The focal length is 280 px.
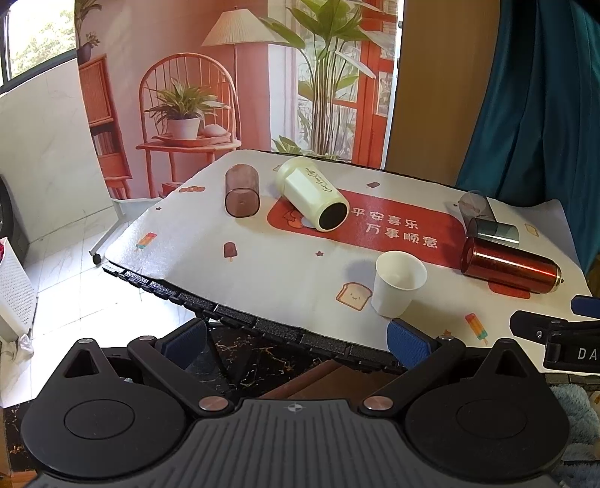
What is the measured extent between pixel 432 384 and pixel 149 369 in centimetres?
8.4

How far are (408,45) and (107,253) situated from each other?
0.897 m

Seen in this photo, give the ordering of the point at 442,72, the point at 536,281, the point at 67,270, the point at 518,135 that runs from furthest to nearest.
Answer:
the point at 67,270, the point at 442,72, the point at 518,135, the point at 536,281

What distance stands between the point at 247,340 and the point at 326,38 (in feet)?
3.183

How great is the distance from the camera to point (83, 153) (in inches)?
45.80

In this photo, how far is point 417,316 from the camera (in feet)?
1.128

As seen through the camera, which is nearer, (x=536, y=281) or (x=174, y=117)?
(x=536, y=281)

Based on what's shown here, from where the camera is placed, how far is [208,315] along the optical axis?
34.7 centimetres

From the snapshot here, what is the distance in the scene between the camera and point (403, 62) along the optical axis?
2.077ft

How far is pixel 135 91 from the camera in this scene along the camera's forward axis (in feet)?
2.567

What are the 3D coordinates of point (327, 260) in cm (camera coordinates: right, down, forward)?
(4.5, 0.8, 42.1)

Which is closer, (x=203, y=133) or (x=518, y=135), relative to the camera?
(x=518, y=135)

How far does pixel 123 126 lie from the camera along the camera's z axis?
0.881 metres

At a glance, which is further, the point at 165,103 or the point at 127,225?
the point at 127,225

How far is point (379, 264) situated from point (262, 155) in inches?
20.71

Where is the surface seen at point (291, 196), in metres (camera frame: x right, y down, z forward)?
(-0.011, -0.101, 0.482)

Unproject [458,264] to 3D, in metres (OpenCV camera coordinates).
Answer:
(0.273, 0.017, 0.419)

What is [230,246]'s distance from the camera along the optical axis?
43.9 centimetres

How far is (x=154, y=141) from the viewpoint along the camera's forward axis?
928 mm

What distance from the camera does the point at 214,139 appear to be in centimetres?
90.7

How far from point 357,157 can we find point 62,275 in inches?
56.37

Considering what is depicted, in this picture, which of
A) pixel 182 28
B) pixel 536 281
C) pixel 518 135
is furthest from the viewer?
pixel 182 28

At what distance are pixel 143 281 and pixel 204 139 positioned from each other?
27.85 inches
